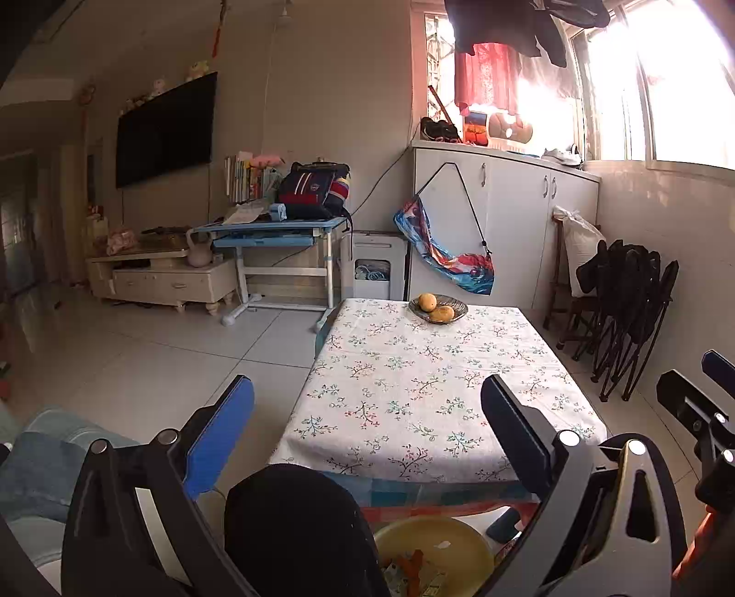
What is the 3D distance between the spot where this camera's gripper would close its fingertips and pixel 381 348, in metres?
0.428

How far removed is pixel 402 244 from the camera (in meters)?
1.478

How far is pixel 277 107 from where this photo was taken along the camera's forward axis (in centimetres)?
141.7

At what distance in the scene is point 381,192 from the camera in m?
1.592

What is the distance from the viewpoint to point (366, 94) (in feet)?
4.468

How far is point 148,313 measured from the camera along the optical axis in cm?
157.7

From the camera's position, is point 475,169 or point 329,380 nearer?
point 329,380

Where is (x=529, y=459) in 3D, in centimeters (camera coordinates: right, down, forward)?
(5.1, 5.0, 6.7)

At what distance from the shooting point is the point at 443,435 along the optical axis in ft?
1.116

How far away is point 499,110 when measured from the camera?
46.56 inches

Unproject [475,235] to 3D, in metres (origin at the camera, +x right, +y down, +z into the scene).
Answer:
(0.582, -0.335, 1.403)

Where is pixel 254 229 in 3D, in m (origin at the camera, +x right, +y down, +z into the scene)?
(-0.541, -0.334, 1.279)

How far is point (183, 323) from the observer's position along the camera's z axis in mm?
1476

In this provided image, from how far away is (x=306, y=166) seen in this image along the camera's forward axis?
1326mm

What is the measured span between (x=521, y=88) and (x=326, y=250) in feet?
4.790

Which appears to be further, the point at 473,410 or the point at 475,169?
the point at 475,169

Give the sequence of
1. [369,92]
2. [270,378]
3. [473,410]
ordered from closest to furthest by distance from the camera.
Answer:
[473,410] < [270,378] < [369,92]

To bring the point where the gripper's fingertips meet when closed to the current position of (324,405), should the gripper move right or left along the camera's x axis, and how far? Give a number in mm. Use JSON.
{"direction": "left", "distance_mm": 62}

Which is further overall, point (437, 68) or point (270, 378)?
point (437, 68)

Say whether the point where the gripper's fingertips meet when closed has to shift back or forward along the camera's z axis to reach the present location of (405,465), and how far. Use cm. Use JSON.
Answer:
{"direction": "forward", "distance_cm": 18.0}

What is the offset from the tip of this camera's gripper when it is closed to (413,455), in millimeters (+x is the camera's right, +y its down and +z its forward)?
(59, 162, 183)

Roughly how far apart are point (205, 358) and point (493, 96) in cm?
197.4

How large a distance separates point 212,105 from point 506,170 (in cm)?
190.2

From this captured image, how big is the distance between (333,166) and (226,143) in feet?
2.911

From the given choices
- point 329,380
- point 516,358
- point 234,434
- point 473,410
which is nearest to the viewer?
point 234,434

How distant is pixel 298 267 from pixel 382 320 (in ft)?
3.881

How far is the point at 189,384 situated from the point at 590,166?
8.281 feet
